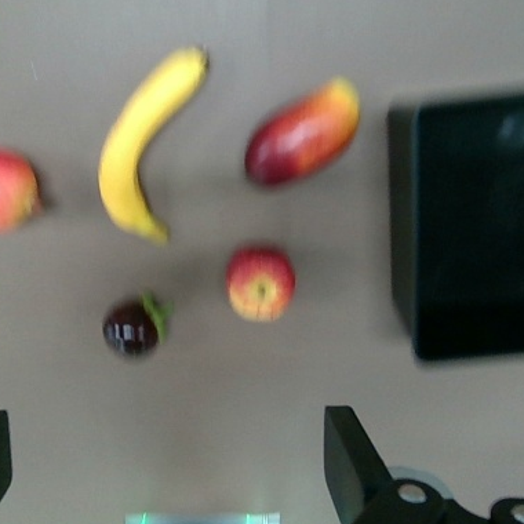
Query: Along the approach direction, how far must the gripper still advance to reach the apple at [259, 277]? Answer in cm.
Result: 34.7 centimeters
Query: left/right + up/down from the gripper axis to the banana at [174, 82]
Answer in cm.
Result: Left by 1.7 centimeters and up by 15.7 centimeters
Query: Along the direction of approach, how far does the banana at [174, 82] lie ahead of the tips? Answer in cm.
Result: 33.3 centimeters
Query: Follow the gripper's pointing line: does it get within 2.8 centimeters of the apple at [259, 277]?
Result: No
